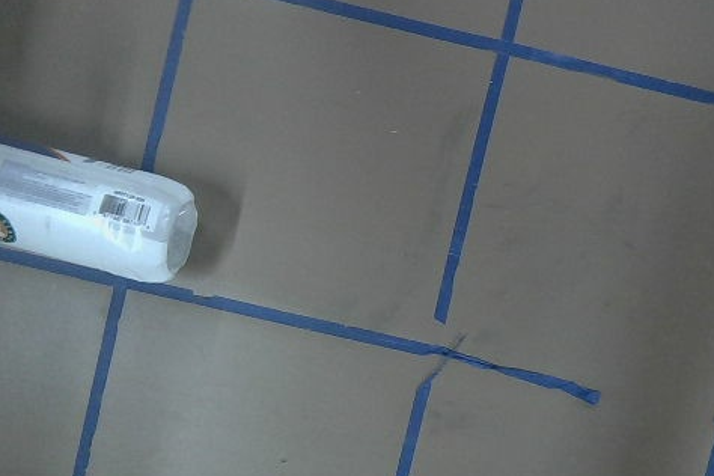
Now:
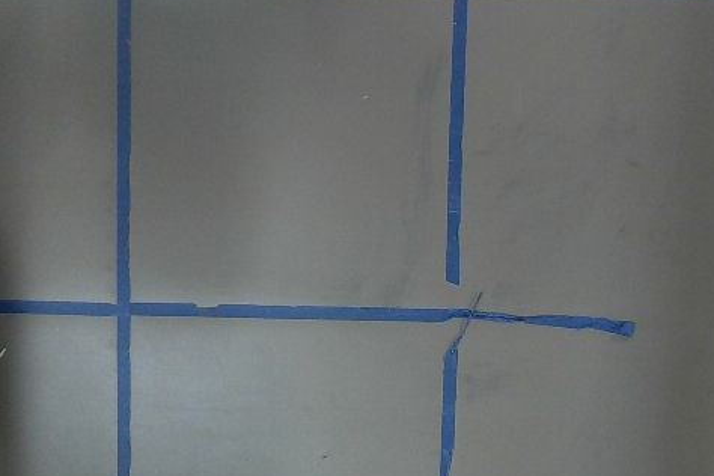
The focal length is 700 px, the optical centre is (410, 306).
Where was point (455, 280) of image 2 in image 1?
[442, 319]
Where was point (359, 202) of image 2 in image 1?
[367, 227]
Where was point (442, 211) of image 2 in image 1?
[443, 252]
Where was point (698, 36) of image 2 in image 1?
[710, 142]
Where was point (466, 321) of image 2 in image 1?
[444, 359]
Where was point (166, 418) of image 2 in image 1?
[140, 393]
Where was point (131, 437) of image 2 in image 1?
[102, 405]
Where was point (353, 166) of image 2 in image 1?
[368, 193]
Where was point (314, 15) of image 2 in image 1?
[361, 46]
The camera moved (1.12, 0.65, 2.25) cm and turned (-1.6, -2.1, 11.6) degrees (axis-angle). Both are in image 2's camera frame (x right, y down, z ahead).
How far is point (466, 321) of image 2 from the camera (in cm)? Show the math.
Match in image 1: (444, 359)
Lens distortion: small
Without the rotation = (444, 359) rotated by (1.6, 2.1, -11.6) degrees = (478, 329)
Parallax in x = 478 - 466 = 12 px
Pixels from centre = 478 - 410 = 68 px
Depth = (focal length · move right - pixels from centre · move ahead) / parallax = (700 · 1.12 - 68 · 2.25) / 12 = (784 - 153) / 12 = 631 / 12 = 52.6 cm
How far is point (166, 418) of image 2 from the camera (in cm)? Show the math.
Match in image 1: (140, 393)
Lens distortion: small
Without the rotation = (140, 393) rotated by (1.6, 2.1, -11.6) degrees = (190, 421)
Parallax in x = 190 - 166 = 24 px
Pixels from centre = 190 - 410 = -220 px
Depth = (focal length · move right - pixels from centre · move ahead) / parallax = (700 · 1.12 - (-220) · 2.25) / 24 = (784 - (-495)) / 24 = 1279 / 24 = 53.3 cm
